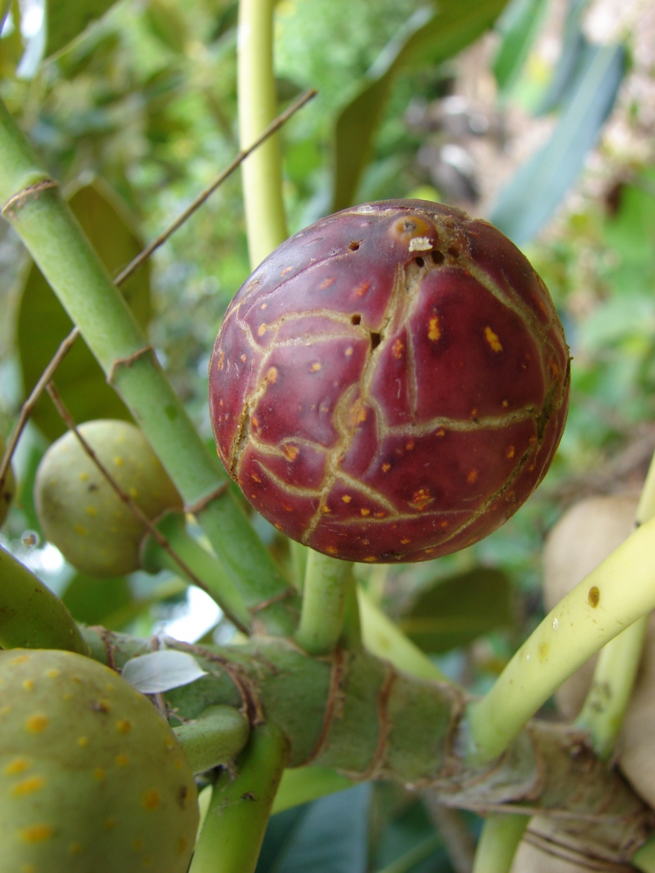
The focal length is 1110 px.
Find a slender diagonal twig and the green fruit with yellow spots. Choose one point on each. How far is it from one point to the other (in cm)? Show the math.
Slender diagonal twig: pixel (134, 505), depth ≈ 8.9 cm
Green fruit with yellow spots: pixel (95, 500), depth ≈ 9.4 cm
Difference in the image plane ≈ 0.4 cm
Depth difference = 9.4 - 8.9 = 0.5 cm
Total distance = sqrt(difference in the image plane^2 + depth difference^2) = sqrt(0.4^2 + 0.5^2) = 0.6 cm
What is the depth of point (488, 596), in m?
0.136
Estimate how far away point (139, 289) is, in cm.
12.0
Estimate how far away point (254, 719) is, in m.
0.079
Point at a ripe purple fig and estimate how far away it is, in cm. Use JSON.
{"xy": [390, 383], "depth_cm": 6.6}
